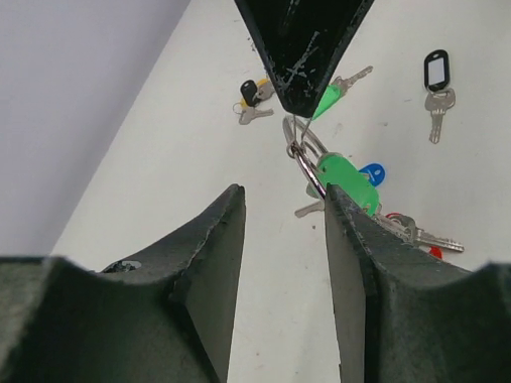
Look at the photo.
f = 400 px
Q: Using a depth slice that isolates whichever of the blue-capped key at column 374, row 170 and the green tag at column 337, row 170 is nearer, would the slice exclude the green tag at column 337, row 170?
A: no
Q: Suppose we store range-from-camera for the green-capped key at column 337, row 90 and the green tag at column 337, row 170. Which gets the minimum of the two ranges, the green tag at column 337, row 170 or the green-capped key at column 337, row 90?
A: the green tag
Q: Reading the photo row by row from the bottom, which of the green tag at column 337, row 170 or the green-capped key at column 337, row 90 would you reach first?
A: the green tag
